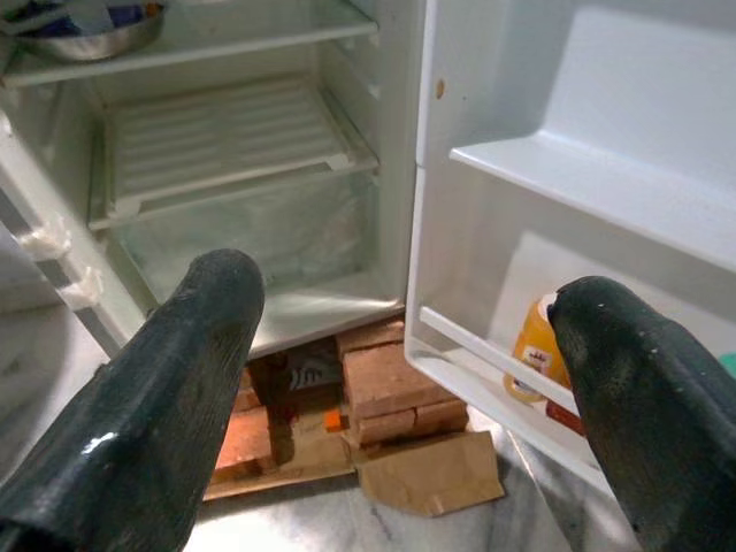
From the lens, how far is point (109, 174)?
1.937 ft

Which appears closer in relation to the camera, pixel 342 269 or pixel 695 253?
pixel 695 253

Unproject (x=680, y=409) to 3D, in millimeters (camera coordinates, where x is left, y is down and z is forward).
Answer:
(-43, 20, 63)

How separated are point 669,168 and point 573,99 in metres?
0.088

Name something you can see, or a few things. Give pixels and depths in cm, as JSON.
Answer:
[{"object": "orange bottle", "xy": [539, 346], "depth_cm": 48.4}]

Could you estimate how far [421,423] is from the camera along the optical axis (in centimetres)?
76.9

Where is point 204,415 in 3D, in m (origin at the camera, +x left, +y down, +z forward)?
(0.026, 0.023, 0.071)

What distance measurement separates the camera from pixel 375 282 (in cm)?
77.8

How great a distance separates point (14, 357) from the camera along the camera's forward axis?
96.4cm

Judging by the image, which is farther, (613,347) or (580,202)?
(580,202)

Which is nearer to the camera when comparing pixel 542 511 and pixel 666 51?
pixel 666 51

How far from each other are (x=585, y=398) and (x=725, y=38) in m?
0.303

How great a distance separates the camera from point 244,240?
66.0 centimetres

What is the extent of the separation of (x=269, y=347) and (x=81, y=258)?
0.963ft

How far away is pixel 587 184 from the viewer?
347 millimetres

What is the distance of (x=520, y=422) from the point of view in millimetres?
549

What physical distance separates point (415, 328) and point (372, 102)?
29.7cm

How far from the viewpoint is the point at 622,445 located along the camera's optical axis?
77mm
